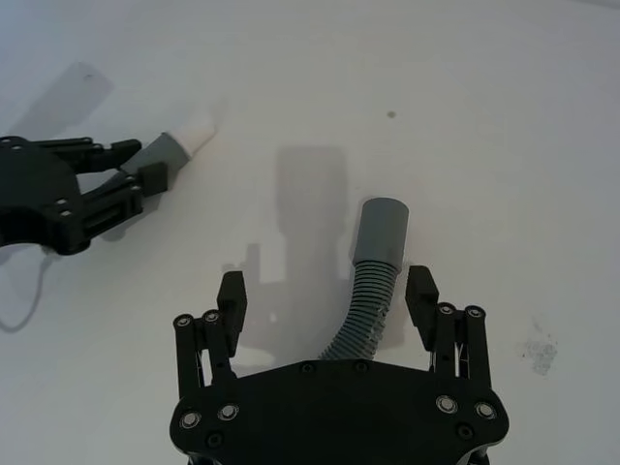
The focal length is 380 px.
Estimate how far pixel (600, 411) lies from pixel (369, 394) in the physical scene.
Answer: Just about 16.1 cm.
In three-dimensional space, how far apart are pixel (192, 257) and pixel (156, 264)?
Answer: Estimated: 2.5 cm.
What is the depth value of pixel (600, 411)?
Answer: Close to 19.0 cm.
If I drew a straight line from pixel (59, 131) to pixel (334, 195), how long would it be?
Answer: It's about 22.3 cm.
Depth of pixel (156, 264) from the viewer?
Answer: It's about 24.5 cm away.
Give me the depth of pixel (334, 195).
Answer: Estimated at 24.5 cm.
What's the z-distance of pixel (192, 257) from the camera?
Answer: 24.3 cm.
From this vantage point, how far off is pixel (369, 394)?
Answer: Its depth is about 10.5 cm.
